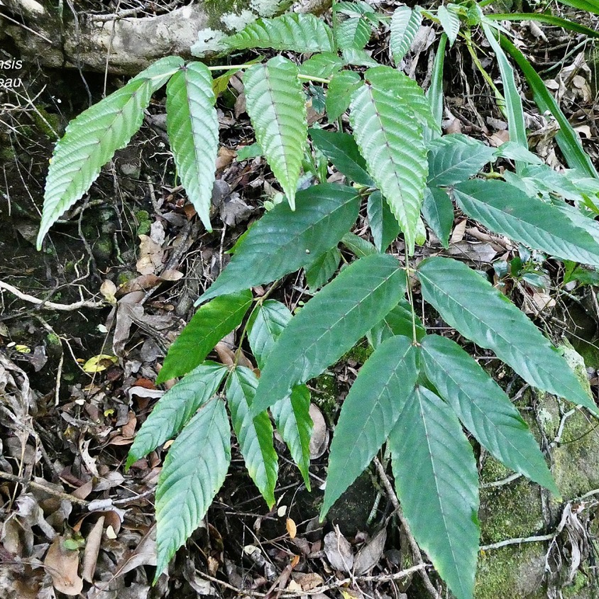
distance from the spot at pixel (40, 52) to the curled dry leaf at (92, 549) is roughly 21.4 inches
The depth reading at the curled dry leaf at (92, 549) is 20.4 inches.
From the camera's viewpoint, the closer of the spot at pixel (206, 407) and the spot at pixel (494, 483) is the spot at pixel (206, 407).
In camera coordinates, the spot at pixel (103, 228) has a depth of 26.3 inches.
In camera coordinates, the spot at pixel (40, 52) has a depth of 25.3 inches.
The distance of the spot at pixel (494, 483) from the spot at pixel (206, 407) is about 15.0 inches.
